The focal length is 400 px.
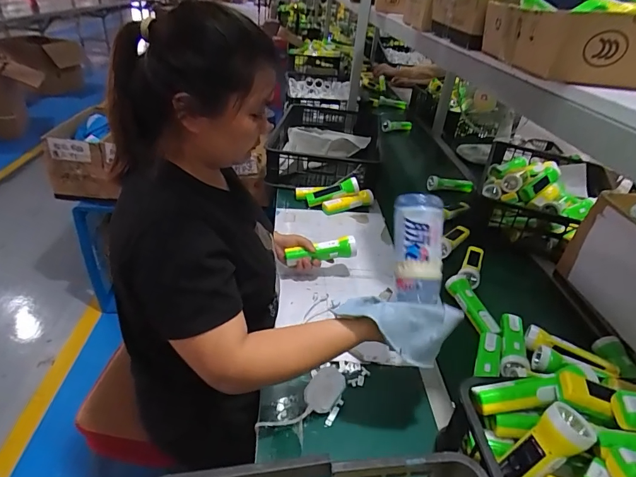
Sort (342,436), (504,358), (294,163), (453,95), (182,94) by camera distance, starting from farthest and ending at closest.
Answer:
1. (453,95)
2. (294,163)
3. (504,358)
4. (342,436)
5. (182,94)

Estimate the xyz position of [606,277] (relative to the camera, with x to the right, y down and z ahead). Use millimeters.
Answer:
(652, 89, 895)

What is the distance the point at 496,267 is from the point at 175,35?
3.527 ft

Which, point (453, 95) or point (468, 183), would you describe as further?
point (453, 95)

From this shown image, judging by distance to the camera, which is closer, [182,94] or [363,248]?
[182,94]

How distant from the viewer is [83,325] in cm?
195.9

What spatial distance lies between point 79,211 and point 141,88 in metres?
1.295

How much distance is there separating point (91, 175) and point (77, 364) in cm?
92.7

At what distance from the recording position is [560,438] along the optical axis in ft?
1.553

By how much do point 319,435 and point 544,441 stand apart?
1.088ft

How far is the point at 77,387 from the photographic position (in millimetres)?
1838

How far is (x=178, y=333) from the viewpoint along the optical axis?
1.881 ft

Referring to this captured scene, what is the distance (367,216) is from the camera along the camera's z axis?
1303 millimetres

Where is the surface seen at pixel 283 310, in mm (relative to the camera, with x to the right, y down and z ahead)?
(-79, 164, 903)

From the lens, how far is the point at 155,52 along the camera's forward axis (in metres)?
0.605

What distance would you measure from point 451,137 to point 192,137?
5.570 ft

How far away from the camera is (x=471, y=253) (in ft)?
3.555

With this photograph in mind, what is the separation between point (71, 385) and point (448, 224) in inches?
71.47

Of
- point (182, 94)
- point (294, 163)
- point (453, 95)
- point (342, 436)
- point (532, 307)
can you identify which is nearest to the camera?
point (182, 94)

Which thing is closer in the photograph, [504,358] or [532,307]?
[504,358]

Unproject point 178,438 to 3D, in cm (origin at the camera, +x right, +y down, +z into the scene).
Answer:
(-26.4, 37.9, 75.0)

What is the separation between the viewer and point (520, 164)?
4.673 feet

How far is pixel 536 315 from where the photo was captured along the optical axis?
3.518 feet
